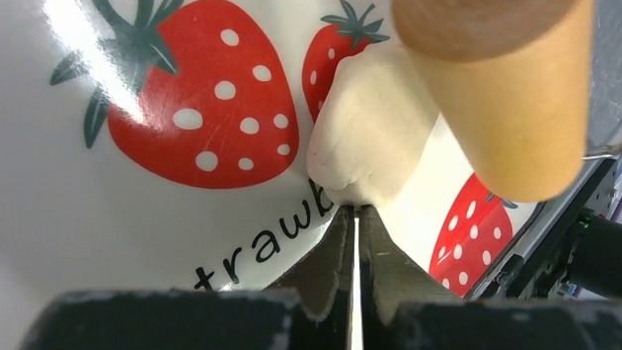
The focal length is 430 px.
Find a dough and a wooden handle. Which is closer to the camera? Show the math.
Dough: at (378, 117), depth ≈ 13.4 cm
Wooden handle: at (494, 33), depth ≈ 8.2 cm
Compare the depths: 8.2 < 13.4
Answer: wooden handle
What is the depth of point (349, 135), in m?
0.13
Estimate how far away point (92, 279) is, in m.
0.10
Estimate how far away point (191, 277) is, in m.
0.12
